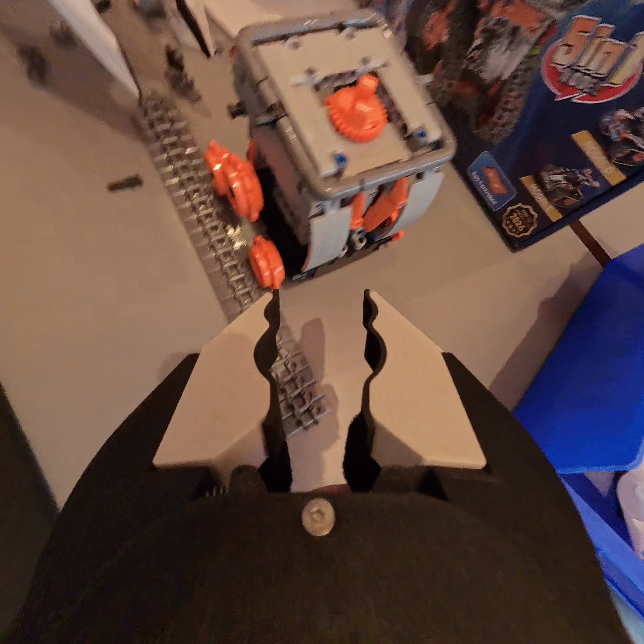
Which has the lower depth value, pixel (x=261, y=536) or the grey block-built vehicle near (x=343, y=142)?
pixel (x=261, y=536)
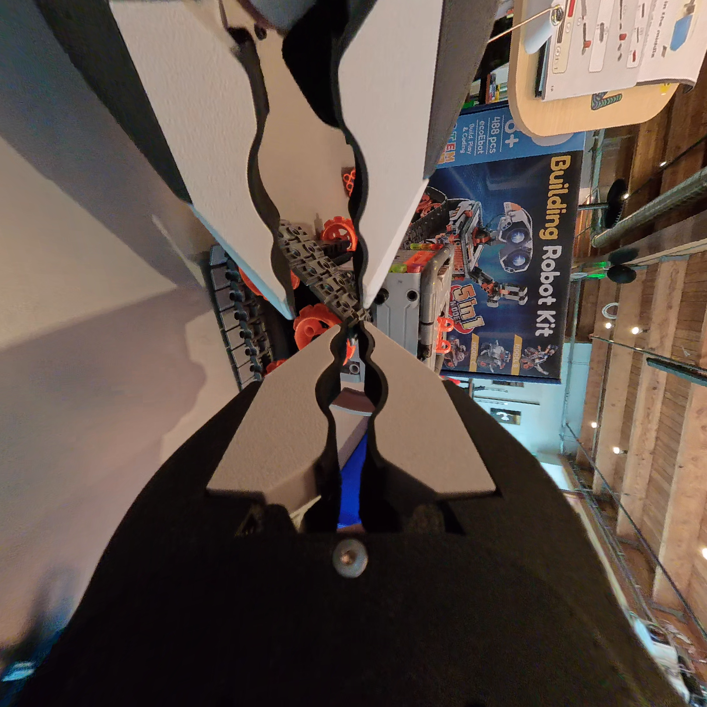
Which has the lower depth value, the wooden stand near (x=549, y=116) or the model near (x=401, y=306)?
the model
